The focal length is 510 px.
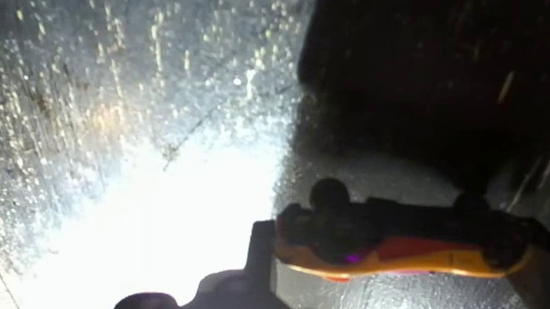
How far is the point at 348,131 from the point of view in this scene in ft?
0.496

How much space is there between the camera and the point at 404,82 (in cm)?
13.8

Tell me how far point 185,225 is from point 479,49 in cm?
11.6

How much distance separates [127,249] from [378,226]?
108 millimetres

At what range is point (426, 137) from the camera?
0.488 feet

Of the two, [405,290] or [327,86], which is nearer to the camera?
[327,86]

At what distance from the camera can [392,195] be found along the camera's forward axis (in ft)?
0.545

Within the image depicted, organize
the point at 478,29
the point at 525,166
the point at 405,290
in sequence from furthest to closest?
the point at 405,290 > the point at 525,166 > the point at 478,29

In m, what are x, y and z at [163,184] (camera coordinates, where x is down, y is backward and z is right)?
(0.010, -0.176, -0.038)

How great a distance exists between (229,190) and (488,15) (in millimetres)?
95

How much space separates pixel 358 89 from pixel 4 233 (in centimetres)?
15.3

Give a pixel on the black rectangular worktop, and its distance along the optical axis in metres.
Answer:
[58,9], 0.137 metres

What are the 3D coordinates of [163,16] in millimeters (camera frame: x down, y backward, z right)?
(-35, -134, -28)

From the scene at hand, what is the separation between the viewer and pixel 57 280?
0.225m

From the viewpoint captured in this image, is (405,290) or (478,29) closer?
(478,29)

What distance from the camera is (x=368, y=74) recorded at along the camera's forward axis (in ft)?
0.451

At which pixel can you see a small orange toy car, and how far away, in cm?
(426, 252), 13.6 cm

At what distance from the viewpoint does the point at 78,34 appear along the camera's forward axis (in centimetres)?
14.1

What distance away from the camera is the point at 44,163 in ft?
0.579
